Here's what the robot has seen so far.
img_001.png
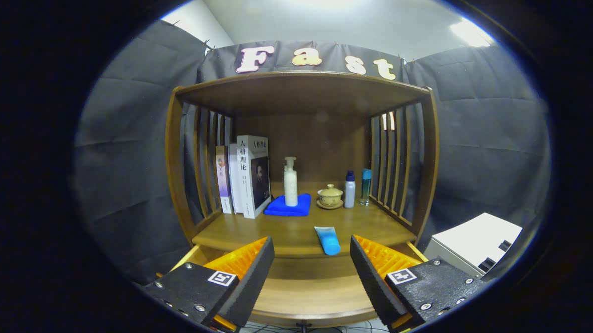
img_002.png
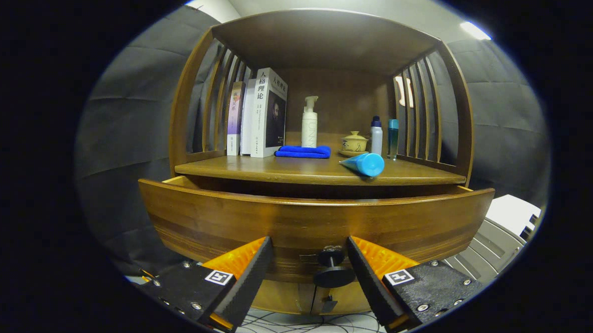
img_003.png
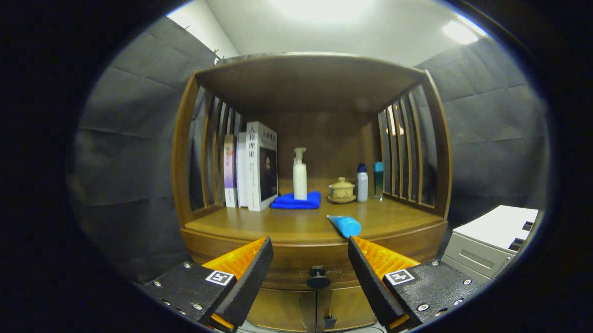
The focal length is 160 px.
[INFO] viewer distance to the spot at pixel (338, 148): 59.3 cm.
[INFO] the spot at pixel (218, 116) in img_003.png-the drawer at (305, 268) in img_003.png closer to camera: The drawer at (305, 268) in img_003.png.
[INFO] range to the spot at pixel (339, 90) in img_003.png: 40.1 cm.
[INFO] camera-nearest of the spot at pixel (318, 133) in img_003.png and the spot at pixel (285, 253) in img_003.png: The spot at pixel (285, 253) in img_003.png.
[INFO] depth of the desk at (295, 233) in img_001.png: 35.5 cm.
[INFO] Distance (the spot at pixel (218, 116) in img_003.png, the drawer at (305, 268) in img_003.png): 47.2 cm.
